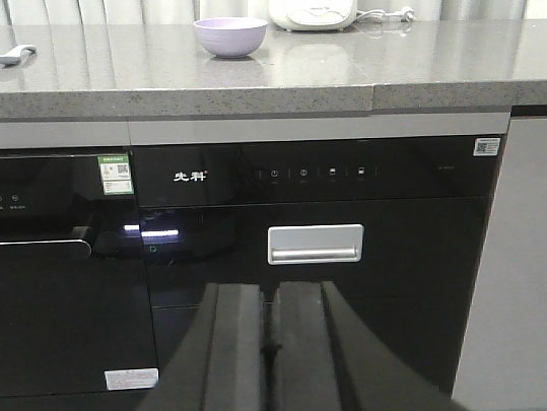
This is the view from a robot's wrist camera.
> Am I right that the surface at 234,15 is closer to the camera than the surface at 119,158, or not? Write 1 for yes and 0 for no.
0
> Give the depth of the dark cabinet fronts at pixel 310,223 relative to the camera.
0.854 metres
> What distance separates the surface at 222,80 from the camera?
0.759 metres
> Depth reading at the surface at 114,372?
0.976 metres
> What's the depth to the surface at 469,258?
0.915 metres
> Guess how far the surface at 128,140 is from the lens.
0.761 metres
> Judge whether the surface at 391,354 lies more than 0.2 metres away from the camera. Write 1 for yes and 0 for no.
0
